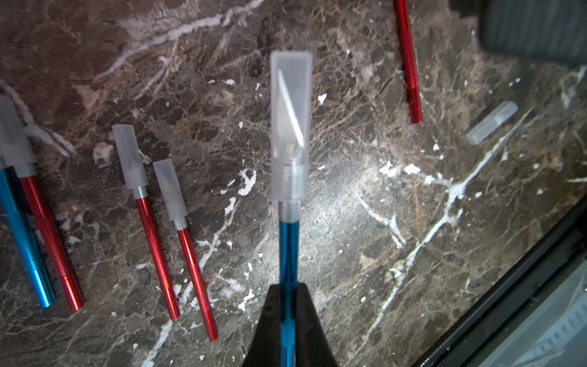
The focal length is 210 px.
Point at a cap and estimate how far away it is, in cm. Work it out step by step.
Position in the image: (166, 175)
Opposite edges: (161, 160), (179, 219)
Size in the image = √((179 - 161)² + (219 - 160)²) = 62 px
Physical size ≈ 4.1 cm
Distance from the camera = focal length · physical size / size in the image = 210 · 4.1 / 62 = 13.9 cm
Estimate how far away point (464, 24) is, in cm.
17.0
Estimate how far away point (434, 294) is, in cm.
20.7
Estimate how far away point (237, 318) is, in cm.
17.8
